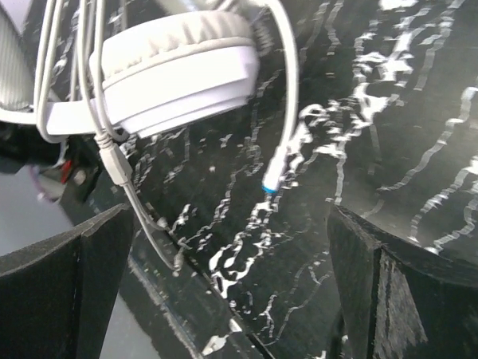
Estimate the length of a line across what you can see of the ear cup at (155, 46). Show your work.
Actual size ≈ 8.0 cm
Edge pixels: (102, 62), (246, 20)
Apparent size = sqrt((246 - 102)^2 + (62 - 20)^2) = 150 px
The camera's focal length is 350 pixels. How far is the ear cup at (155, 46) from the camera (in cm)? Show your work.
Distance from the camera = focal length * actual size / apparent size = 350 * 8.0 / 150 = 18.7 cm
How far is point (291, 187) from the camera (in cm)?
32.3
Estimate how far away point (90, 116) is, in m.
0.194
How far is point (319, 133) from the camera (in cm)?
30.8
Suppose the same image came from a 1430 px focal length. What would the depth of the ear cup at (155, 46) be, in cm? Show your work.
Distance from the camera = focal length * actual size / apparent size = 1430 * 8.0 / 150 = 76.3 cm
